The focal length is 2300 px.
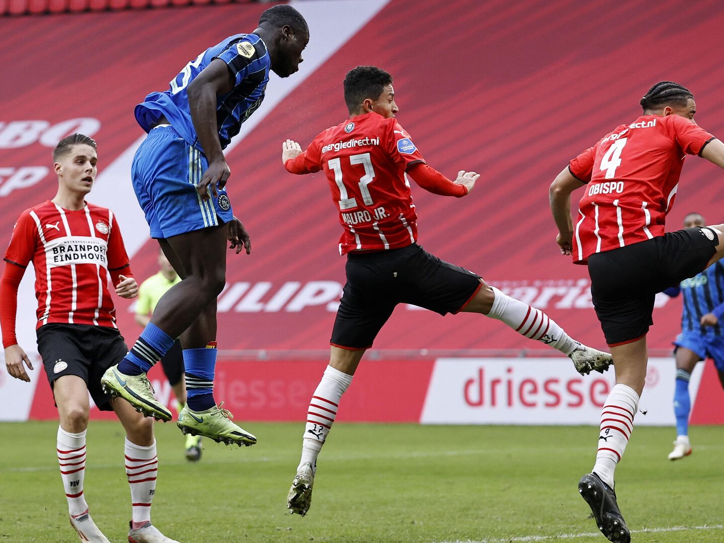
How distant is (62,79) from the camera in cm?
4639

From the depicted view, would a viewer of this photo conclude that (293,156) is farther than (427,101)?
No

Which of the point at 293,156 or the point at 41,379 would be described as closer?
the point at 293,156

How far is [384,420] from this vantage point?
33562 mm

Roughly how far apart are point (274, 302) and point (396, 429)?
1003 cm

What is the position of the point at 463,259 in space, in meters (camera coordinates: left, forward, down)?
(-1.75, 39.62, -0.20)

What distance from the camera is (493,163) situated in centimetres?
4062

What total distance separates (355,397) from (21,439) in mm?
6657

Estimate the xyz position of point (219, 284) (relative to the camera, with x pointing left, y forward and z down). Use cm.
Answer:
(70, 1128, 6)

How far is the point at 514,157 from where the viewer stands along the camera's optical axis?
40.6 metres

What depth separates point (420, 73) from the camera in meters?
42.1

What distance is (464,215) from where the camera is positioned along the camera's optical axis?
40466 millimetres

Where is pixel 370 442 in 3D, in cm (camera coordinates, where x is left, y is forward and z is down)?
(-10, 2716, 202)

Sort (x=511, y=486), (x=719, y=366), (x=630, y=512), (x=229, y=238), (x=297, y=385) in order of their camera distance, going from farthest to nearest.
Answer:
1. (x=297, y=385)
2. (x=719, y=366)
3. (x=511, y=486)
4. (x=630, y=512)
5. (x=229, y=238)

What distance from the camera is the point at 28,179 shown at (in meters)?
44.8

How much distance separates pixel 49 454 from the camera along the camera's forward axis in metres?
24.5

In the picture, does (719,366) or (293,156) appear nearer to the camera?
(293,156)

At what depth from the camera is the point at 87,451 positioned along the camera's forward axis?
2538 centimetres

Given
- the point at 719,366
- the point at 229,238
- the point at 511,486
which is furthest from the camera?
the point at 719,366

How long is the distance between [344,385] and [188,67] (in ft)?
8.17

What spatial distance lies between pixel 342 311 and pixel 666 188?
7.54 ft

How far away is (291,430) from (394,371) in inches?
113

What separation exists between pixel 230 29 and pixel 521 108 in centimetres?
637
